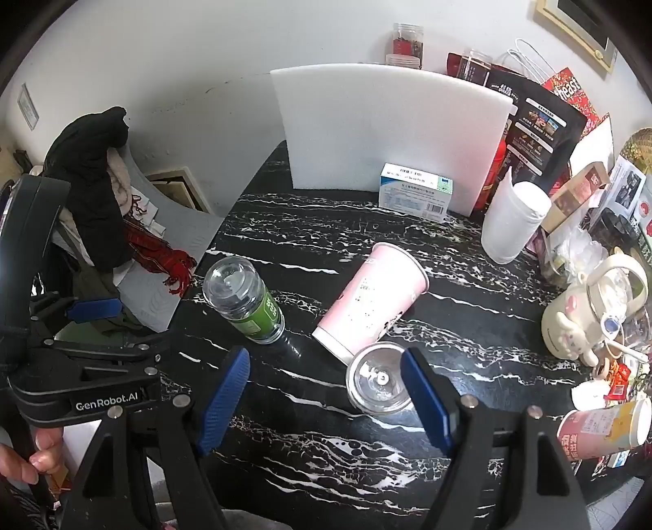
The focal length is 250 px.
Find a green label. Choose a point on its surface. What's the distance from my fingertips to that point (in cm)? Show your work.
Where the fingertips would meet: pixel (325, 350), depth ~ 12.9 cm
Green label: pixel (261, 323), depth ~ 26.6 cm
Forward = object depth - fingertip depth = 26.6 - 12.9 = 13.7 cm
Right of the fingertips ~ -6.9 cm
Down from the fingertips ~ 0.9 cm
Total distance = sqrt(forward**2 + right**2 + down**2) = sqrt(13.7**2 + (-6.9)**2 + 0.9**2) = 15.4 cm
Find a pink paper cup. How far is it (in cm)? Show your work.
Pixel: (390, 280)
Edges: (329, 350), (411, 255)
Apparent span = sqrt((411 - 329)**2 + (350 - 255)**2) = 125 px
Actual span ~ 13.8 cm
Distance = focal length * actual span / apparent span = 250 * 13.8 / 125 = 27.6 cm
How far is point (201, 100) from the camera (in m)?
0.532
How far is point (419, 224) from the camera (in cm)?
40.1
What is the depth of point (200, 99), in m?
0.526
